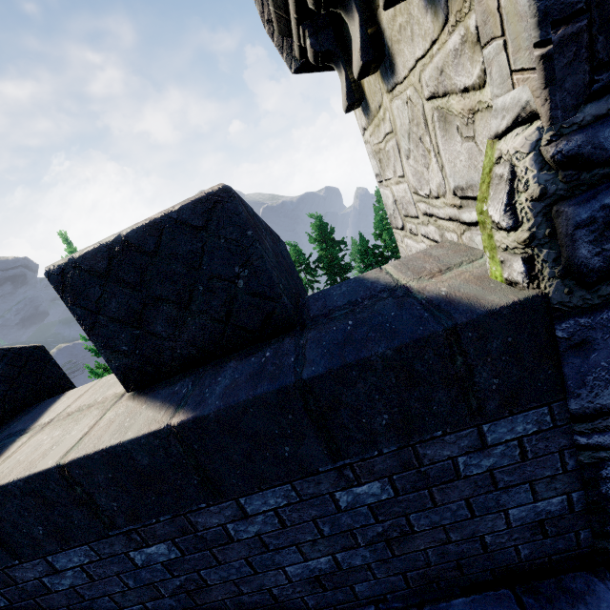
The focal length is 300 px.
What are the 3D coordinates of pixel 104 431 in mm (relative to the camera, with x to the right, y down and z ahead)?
(-1158, 729, 1760)

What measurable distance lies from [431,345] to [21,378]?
12.9 ft

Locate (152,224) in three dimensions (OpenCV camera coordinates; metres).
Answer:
(-0.91, -0.48, 1.82)

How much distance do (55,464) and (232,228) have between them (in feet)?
5.26

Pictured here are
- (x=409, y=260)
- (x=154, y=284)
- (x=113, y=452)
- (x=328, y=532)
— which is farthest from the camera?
(x=409, y=260)

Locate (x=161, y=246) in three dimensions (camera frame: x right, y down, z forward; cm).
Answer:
(-87, -36, 186)

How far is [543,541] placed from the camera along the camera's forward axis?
67.4 inches

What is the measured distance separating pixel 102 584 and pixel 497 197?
310cm

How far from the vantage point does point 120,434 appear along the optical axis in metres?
1.64

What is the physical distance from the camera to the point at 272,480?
1.61 m

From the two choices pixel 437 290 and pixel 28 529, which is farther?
pixel 28 529

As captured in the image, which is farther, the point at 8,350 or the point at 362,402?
the point at 8,350

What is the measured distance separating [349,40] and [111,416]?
12.3 feet

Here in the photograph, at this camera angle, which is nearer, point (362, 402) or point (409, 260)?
point (362, 402)

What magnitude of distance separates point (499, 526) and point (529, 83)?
6.89ft

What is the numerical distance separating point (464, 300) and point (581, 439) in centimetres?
88

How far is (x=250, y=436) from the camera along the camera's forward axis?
1.52 metres

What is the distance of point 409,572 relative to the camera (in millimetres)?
1822

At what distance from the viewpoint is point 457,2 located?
4.28ft

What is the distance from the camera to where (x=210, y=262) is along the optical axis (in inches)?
74.1

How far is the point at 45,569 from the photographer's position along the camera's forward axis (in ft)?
6.23

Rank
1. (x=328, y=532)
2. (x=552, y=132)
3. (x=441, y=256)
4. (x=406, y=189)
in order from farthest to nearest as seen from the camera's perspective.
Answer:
1. (x=406, y=189)
2. (x=441, y=256)
3. (x=328, y=532)
4. (x=552, y=132)

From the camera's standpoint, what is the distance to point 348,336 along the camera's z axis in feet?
5.20
